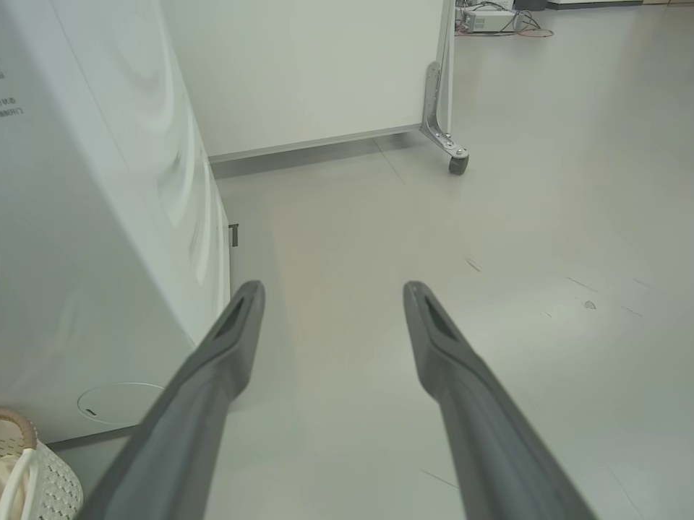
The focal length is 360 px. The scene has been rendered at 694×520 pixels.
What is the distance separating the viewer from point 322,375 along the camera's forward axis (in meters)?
0.527

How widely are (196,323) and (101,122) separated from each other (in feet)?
0.712

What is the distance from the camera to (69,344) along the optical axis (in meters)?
0.306

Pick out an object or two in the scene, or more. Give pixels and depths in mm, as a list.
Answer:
- caster (457, 165): 951 mm
- white partition (320, 72): 880 mm

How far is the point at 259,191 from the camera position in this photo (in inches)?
38.15

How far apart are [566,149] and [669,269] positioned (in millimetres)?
498

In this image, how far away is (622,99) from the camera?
1.348 m

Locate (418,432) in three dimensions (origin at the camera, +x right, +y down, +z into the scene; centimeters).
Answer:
(9.4, 22.9, 45.9)

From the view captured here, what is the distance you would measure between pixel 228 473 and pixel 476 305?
0.468 meters

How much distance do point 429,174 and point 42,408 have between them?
3.046 ft

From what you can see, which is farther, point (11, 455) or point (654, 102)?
point (654, 102)

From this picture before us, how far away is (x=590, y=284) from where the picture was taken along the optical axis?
0.651 meters

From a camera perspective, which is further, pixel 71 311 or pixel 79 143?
pixel 71 311

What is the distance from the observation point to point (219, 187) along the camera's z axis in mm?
995

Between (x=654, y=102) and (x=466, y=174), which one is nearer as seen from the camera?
(x=466, y=174)

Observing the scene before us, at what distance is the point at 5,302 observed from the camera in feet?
0.852

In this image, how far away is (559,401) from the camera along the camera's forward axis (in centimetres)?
48.7

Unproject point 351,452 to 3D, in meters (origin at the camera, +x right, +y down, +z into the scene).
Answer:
(0.005, 0.249, 0.440)
